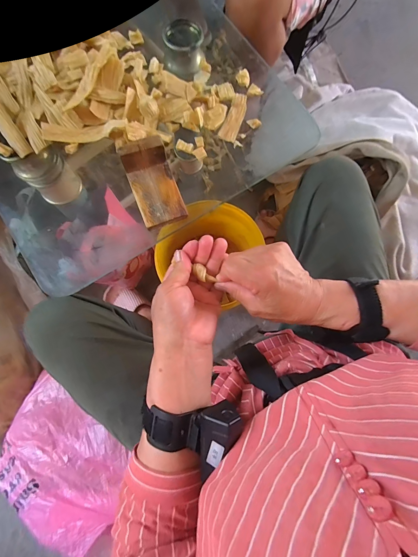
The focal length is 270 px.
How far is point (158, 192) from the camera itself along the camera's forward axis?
1.292ft

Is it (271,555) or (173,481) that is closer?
(271,555)

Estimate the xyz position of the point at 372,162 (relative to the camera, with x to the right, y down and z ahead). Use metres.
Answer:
(0.395, -0.281, 0.663)

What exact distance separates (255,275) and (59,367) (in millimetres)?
297

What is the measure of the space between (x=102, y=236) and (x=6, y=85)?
26.7cm

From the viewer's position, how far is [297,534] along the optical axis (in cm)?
14.8

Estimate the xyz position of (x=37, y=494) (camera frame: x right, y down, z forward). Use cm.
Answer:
(-36.9, 46.3, 58.7)

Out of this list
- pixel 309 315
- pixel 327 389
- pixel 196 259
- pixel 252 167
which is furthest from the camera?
pixel 252 167

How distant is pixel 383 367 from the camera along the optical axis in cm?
24.4

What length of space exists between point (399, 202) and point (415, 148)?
0.142 metres

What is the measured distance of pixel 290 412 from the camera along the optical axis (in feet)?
0.786

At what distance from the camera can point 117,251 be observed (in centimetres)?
61.3

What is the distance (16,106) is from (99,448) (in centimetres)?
62.1

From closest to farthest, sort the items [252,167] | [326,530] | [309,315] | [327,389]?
[326,530]
[327,389]
[309,315]
[252,167]

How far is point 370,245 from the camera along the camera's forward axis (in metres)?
0.402

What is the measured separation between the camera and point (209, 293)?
0.321 metres

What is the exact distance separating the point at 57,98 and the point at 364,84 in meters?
1.133

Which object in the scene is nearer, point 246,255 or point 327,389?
point 327,389

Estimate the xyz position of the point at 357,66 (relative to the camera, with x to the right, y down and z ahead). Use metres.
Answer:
(0.549, -0.787, 1.015)

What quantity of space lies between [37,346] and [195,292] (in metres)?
0.235

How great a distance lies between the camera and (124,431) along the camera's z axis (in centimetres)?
36.5

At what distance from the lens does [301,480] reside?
7.08 inches

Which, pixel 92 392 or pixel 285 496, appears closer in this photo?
pixel 285 496
